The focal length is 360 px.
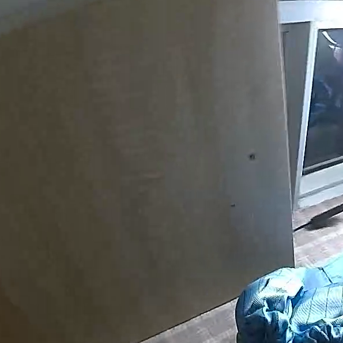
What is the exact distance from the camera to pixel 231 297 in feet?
1.686

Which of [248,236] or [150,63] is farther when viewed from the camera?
[248,236]

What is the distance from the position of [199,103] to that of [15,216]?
0.753 ft

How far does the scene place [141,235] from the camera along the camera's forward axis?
0.419 m

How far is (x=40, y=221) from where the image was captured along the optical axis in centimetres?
37.2

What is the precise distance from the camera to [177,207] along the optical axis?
0.419 m

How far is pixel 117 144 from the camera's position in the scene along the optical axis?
1.205 ft

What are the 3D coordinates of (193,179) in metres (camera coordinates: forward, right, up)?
(0.412, 0.026, -0.009)

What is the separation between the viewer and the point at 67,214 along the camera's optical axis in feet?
1.246

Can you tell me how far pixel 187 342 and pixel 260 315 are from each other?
16.67 inches

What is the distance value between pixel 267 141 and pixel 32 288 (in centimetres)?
33.9

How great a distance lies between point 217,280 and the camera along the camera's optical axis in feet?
1.608

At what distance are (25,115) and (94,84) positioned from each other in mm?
73

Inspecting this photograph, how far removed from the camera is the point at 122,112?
35.6 centimetres

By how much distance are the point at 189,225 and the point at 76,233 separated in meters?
0.140

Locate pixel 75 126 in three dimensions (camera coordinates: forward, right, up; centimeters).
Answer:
(34.6, -9.8, 4.7)

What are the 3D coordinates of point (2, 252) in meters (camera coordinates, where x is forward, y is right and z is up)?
(0.369, -0.199, -0.077)

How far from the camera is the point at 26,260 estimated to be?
1.256 ft

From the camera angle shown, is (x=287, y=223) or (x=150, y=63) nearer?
(x=150, y=63)

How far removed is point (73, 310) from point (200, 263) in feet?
0.610
